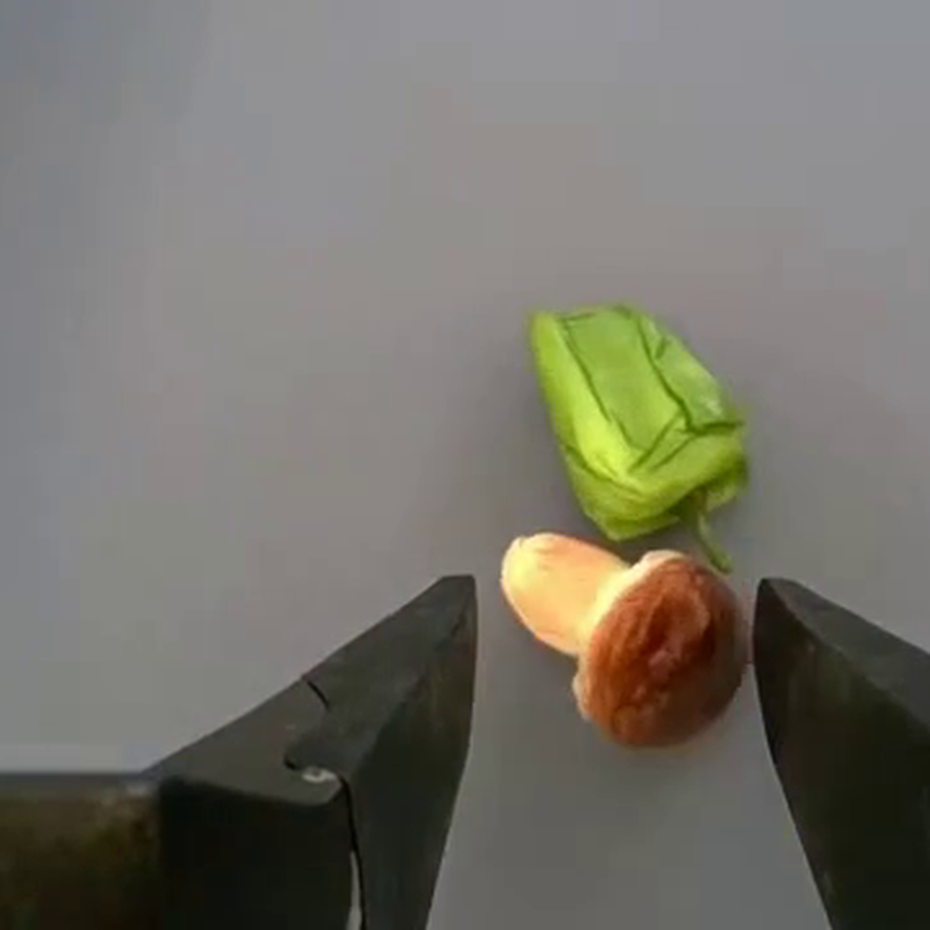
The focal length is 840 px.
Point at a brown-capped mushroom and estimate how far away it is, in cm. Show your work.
Pixel: (641, 618)
Edges: (583, 542), (704, 725)
Apparent size = sqrt((704 - 583)**2 + (725 - 542)**2) = 219 px
Real size ~ 3.0 cm
Depth = focal length * real size / apparent size = 840 * 3.0 / 219 = 11.5 cm
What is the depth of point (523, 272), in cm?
15.0
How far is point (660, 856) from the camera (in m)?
0.123
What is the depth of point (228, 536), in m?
0.143
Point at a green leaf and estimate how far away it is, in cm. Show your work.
Pixel: (647, 417)
Edges: (565, 460), (736, 411)
Apparent size = sqrt((736 - 565)**2 + (460 - 411)**2) = 178 px
Real size ~ 2.5 cm
Depth = focal length * real size / apparent size = 840 * 2.5 / 178 = 11.8 cm
